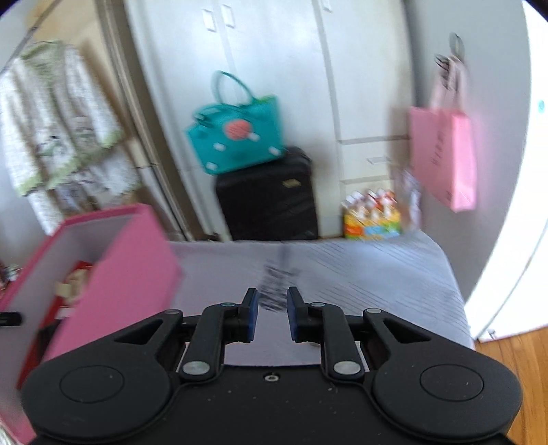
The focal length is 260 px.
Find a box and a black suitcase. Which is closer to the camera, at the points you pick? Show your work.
Box: at (127, 260), depth ≈ 22.5 cm
Black suitcase: at (271, 199), depth ≈ 88.8 cm
Compare the depths: 22.5 < 88.8
Answer: box
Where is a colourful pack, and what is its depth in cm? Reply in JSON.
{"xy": [373, 219], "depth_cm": 103.2}
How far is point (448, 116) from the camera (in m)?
0.49
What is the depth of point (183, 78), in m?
0.80
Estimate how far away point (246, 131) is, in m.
0.77
